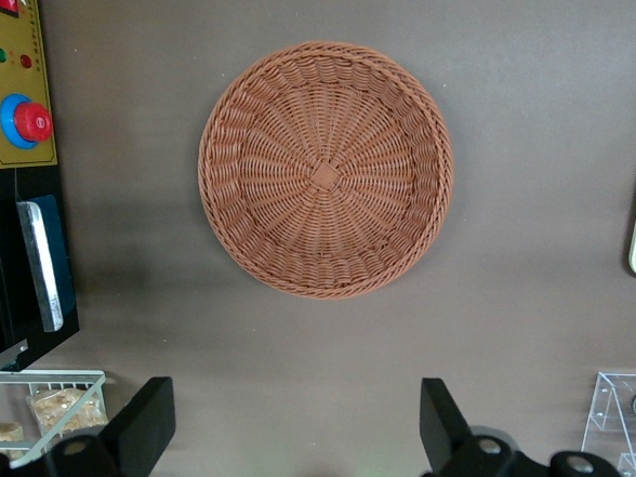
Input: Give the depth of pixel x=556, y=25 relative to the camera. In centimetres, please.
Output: 47.2 cm
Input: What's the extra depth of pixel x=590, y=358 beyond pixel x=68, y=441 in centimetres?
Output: 46.9 cm
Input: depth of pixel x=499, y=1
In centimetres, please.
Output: 47.1 cm
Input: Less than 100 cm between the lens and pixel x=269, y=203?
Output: yes
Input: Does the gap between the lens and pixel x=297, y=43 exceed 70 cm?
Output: no
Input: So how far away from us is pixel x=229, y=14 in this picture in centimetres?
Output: 49.6 cm
